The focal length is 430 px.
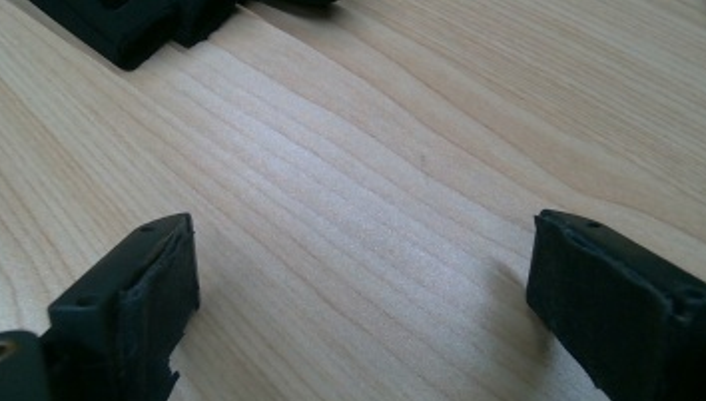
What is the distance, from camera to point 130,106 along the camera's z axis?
126 mm

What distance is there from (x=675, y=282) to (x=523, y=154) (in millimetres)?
67

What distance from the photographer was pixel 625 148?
0.13 metres

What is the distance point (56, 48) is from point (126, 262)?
11.0cm

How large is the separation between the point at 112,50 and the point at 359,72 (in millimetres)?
77

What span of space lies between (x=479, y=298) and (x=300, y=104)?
0.243 feet

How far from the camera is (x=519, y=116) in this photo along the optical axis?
134mm

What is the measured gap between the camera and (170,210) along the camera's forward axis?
0.11m

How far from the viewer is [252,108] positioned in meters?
0.13

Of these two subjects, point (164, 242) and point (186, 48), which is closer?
point (164, 242)

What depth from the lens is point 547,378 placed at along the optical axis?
0.319ft

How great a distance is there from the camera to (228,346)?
9.5cm

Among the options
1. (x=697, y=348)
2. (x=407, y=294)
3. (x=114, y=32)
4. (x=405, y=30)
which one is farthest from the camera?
(x=405, y=30)

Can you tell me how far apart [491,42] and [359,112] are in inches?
2.16

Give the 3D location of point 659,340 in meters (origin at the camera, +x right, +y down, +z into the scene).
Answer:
(0.043, 0.020, 0.063)

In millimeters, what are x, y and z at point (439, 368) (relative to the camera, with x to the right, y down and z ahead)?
(19, 37, 96)

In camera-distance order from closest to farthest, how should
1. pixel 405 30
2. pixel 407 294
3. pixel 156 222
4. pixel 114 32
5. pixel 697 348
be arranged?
pixel 697 348
pixel 156 222
pixel 407 294
pixel 114 32
pixel 405 30

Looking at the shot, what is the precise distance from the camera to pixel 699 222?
0.12 m

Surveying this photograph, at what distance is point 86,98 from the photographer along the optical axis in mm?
127

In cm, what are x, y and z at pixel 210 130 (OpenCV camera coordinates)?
(-4.2, -2.0, 12.4)

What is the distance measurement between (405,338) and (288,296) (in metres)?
0.03

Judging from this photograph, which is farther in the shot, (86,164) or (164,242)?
(86,164)

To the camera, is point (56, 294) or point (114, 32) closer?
point (56, 294)
